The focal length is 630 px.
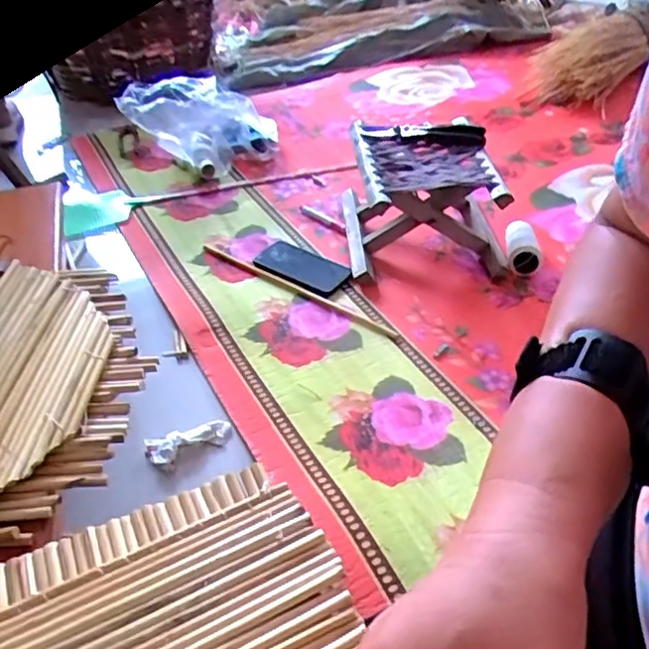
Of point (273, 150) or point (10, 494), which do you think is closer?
point (10, 494)

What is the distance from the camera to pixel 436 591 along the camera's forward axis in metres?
0.220

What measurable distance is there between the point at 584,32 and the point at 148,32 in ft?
3.557

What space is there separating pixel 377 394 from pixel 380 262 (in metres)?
0.299

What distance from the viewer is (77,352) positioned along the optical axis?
566mm

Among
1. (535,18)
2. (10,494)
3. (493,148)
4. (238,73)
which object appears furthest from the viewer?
(535,18)

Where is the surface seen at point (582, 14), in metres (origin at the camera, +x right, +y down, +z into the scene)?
(0.885, -1.066, 2.174)

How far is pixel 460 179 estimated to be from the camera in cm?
97.3

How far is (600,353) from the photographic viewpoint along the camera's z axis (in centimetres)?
28.4

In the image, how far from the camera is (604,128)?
55.87 inches

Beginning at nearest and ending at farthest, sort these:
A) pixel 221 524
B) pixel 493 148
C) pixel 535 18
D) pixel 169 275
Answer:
1. pixel 221 524
2. pixel 169 275
3. pixel 493 148
4. pixel 535 18

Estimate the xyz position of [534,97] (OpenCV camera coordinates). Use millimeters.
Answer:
(511, -552, 1540)

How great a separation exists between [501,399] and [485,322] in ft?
0.495

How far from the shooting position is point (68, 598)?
329mm

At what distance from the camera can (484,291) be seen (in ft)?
3.311

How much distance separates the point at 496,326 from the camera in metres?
0.944

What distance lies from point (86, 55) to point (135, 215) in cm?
54.8

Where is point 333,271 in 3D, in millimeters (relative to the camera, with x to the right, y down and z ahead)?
(15, -87, 1037)

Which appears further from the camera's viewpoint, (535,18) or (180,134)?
(535,18)

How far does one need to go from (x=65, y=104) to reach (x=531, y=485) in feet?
5.277

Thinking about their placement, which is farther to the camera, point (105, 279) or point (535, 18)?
point (535, 18)

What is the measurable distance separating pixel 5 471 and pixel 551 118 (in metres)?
1.390

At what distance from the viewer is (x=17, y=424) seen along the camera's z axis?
0.505m
